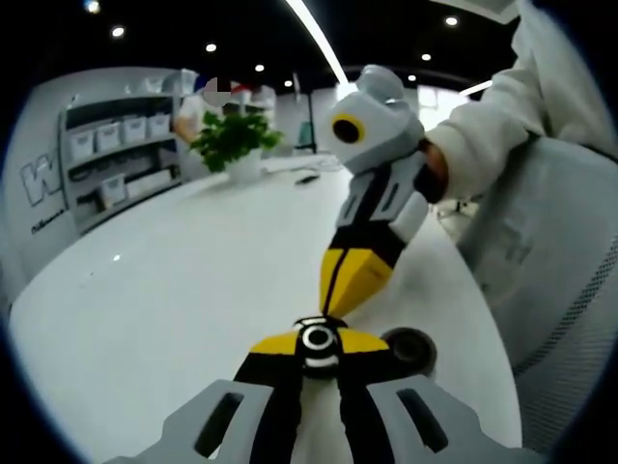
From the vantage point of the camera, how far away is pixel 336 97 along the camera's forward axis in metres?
4.096

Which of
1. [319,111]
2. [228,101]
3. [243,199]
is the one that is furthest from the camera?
[319,111]

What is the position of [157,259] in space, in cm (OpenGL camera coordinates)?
(-24.8, -3.6, -25.6)

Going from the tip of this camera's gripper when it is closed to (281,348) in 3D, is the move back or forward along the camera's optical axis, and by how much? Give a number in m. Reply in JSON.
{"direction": "back", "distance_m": 0.029}

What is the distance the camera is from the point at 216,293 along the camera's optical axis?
7.46 inches

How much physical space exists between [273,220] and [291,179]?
399mm

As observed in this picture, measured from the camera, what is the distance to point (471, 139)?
0.150 m

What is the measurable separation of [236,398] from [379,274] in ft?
0.327

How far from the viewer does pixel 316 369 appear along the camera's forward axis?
0.104 metres

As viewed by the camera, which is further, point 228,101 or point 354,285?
point 228,101

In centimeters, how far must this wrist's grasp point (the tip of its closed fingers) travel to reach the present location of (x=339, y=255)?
5.6

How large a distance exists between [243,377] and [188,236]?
13.40 inches

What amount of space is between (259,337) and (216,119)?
80.4 cm

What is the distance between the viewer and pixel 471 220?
22.4 centimetres

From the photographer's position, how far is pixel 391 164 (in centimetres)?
15.1

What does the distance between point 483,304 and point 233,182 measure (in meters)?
0.841

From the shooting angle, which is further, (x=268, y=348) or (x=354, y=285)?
(x=354, y=285)

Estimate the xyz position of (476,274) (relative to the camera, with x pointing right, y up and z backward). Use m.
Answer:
(0.220, -0.050, -0.210)

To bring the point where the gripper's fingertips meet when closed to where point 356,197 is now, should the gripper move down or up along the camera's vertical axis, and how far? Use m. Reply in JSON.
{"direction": "up", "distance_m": 0.093}

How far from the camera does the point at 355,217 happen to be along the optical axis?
0.158 meters

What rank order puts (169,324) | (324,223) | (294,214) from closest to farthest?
(169,324)
(324,223)
(294,214)

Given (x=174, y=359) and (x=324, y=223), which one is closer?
(x=174, y=359)

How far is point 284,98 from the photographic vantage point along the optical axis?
408.3 cm

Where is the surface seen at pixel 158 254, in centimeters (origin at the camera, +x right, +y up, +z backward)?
(-25.8, -2.9, -27.0)

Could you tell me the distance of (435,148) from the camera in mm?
150

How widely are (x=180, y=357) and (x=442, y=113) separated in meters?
5.754

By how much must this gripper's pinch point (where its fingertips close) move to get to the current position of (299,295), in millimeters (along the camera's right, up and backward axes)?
(-16, 5, -69)
